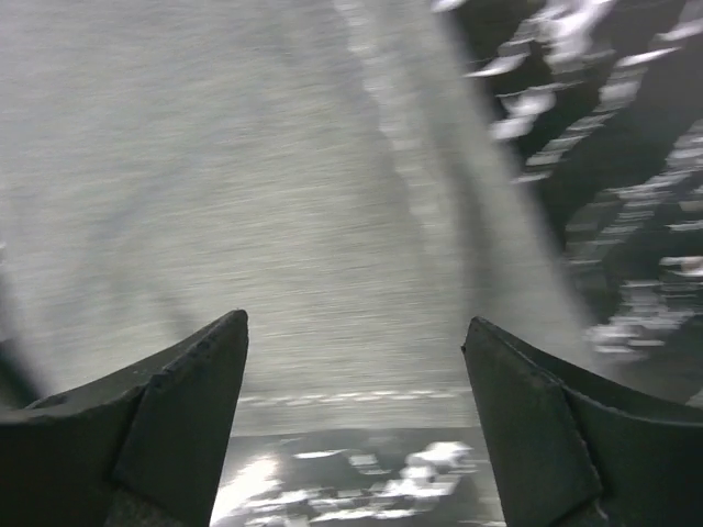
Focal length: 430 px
real distance the point at (454, 365) to the point at (548, 224)	0.091 m.
real distance the point at (621, 103) to the point at (575, 100)	0.021 m.
real distance the point at (178, 15) to the point at (581, 320)	0.287 m.
closer to viewer the point at (613, 502) vs the point at (581, 320)	The point at (613, 502).
the point at (548, 224) z distance from camera	0.218 m.
farther item, the point at (575, 100) vs the point at (454, 365)	The point at (454, 365).
the point at (621, 103) distance from lens	0.203 m.
